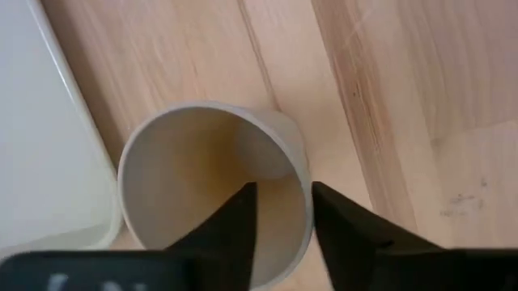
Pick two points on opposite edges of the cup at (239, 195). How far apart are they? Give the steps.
True size ≈ 8.4 cm
Endpoints: (118, 177), (312, 207)
Size in the image = √((312 - 118)² + (207 - 177)²) = 196 px
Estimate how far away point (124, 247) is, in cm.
27.1
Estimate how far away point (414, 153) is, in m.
0.180
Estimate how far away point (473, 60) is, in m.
0.158
